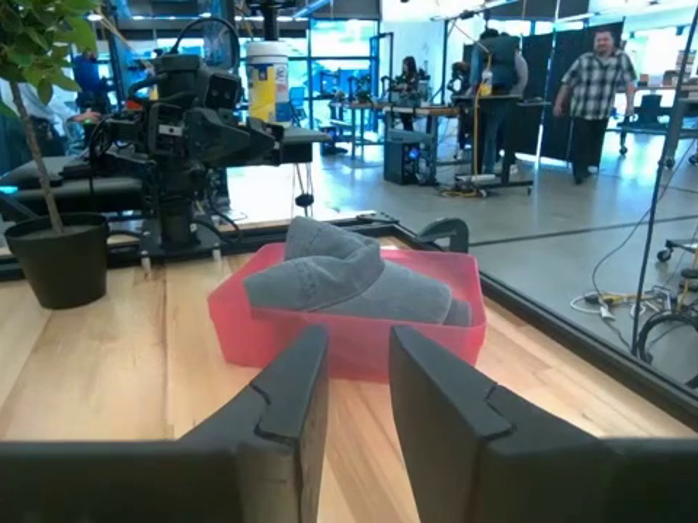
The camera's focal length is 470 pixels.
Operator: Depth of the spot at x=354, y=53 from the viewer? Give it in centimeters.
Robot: 490.4 centimeters
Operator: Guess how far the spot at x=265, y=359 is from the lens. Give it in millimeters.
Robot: 446 millimeters
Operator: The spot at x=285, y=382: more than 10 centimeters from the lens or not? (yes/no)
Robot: No
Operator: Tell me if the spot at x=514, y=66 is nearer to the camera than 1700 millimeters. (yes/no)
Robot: No
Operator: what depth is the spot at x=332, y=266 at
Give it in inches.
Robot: 17.3 inches
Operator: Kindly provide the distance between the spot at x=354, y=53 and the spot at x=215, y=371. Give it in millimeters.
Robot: 5009 millimeters
